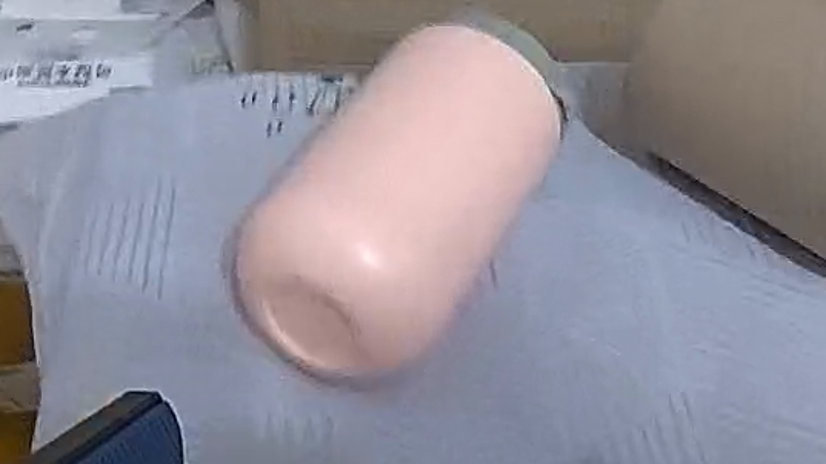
Question: Tell me how wide the pink cup is. No need to be exact. Don't use digits.
Answer: six centimetres

Question: Quick one: depth of the pink cup? No need to be exact. Don't use digits.
Answer: twenty-nine centimetres

